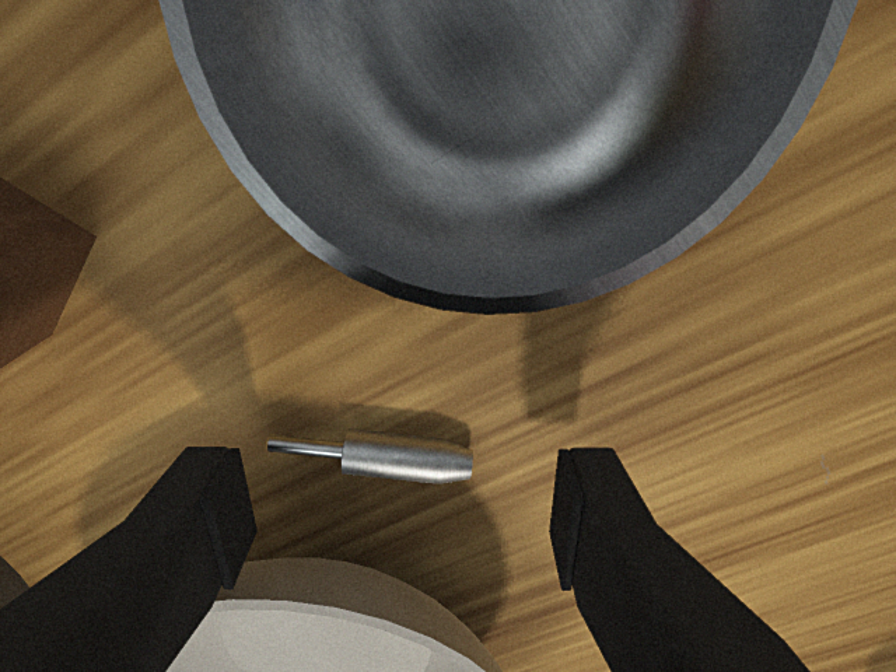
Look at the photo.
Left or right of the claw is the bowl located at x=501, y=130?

right

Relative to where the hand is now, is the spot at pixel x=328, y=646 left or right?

left

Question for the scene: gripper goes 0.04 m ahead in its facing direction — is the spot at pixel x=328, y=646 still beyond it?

no

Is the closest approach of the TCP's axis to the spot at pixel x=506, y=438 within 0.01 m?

no

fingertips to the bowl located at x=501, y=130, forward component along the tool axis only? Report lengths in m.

0.016 m

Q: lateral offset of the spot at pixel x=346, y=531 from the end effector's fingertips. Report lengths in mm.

left: 17 mm

